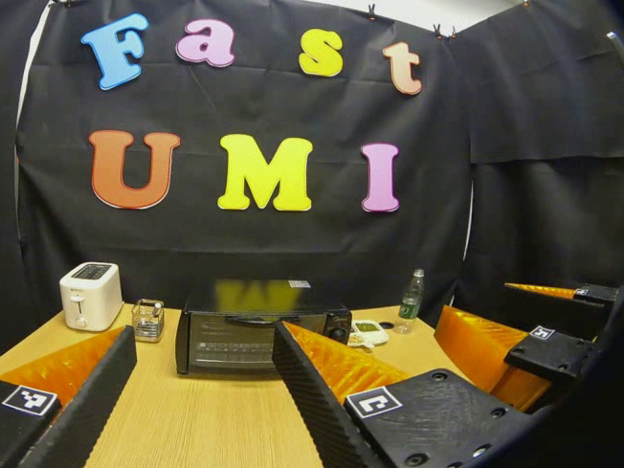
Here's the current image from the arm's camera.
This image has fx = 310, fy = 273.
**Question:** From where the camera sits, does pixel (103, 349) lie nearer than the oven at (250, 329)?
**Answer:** Yes

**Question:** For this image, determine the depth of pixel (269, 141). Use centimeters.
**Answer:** Approx. 96.8 cm

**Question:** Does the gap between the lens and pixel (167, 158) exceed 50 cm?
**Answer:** Yes

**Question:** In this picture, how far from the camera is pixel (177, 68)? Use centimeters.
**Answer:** Approx. 81.0 cm

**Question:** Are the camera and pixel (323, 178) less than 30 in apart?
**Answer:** No

